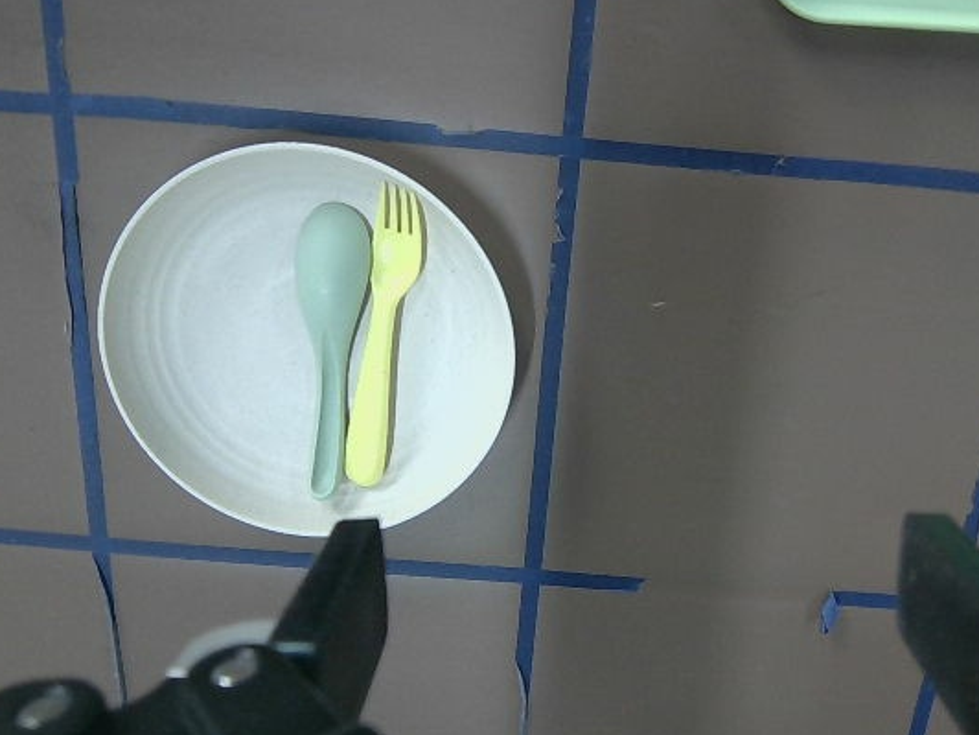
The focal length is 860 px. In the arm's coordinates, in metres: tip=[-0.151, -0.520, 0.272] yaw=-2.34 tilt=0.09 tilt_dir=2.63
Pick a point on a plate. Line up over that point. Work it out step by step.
Plate: at (197, 352)
Spot straight below the gripper: (599, 245)
Offset right in the picture ≈ -0.204 m
Offset up in the picture ≈ -0.050 m
Picture right, in the arm's axes = (cos(yaw), sin(yaw)) = (cos(-2.34), sin(-2.34)) = (-0.696, -0.718)
Picture up, in the arm's axes = (-sin(yaw), cos(yaw)) = (0.718, -0.696)
Move = offset right × picture right + offset up × picture up = -0.204 × (-0.696, -0.718) + (-0.050) × (0.718, -0.696) = (0.106, 0.181) m
Goal = tip + move = (-0.151, -0.520) + (0.106, 0.181) = (-0.045, -0.339) m
Distance to move = √(0.106² + 0.181²) = 0.210 m
Already lined up (within 0.02 m)? 0.210 ≥ 0.02, so no
